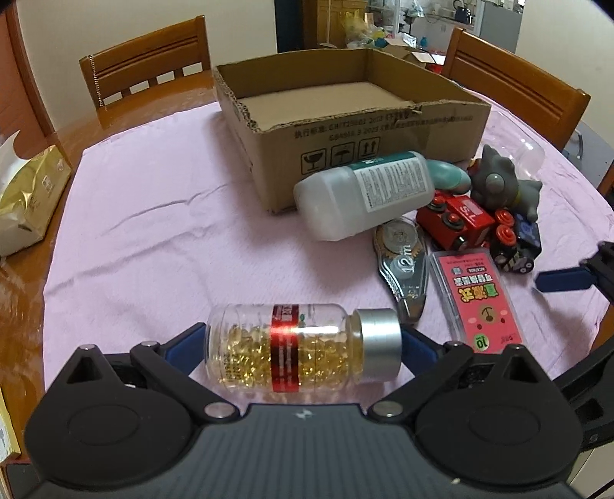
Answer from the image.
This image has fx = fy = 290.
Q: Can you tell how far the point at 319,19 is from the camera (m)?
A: ~2.675 m
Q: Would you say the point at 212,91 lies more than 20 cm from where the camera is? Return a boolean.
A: true
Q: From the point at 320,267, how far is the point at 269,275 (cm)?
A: ~3.5 cm
